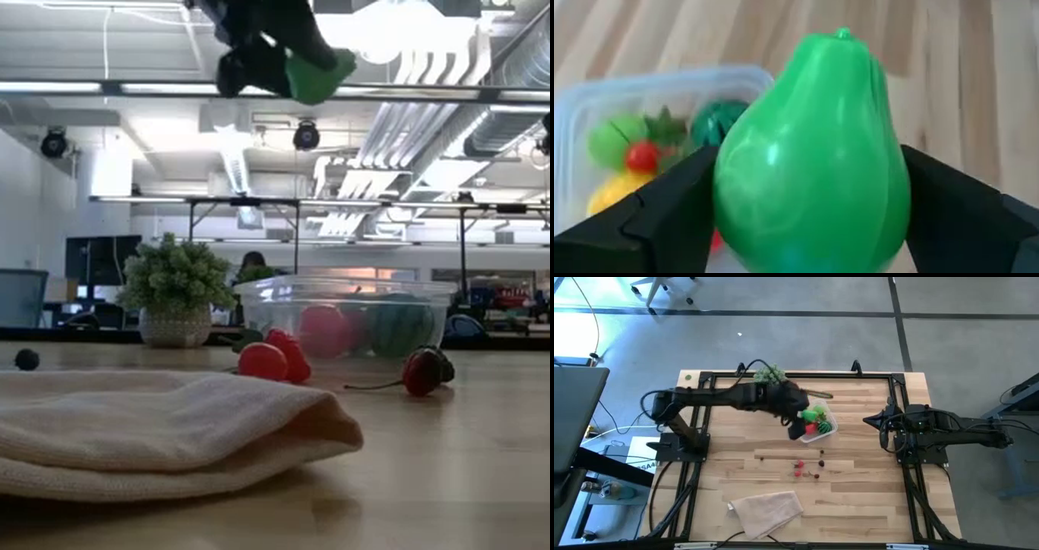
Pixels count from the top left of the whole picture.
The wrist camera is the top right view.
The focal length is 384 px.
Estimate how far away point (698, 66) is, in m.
0.378
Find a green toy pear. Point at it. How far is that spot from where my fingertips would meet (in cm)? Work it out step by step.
Where the fingertips would meet: pixel (812, 165), depth: about 11.0 cm
Green toy pear: pixel (809, 176), depth: about 7.6 cm
Ahead = object depth - fingertip depth = 7.6 - 11.0 = -3.4 cm
Right of the fingertips: about -0.4 cm
Down from the fingertips: about -0.3 cm
Straight-line distance = sqrt(ahead^2 + right^2 + down^2) = sqrt((-3.4)^2 + (-0.4)^2 + (-0.3)^2) = 3.4 cm
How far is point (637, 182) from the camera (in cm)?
28.4
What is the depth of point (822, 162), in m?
0.076
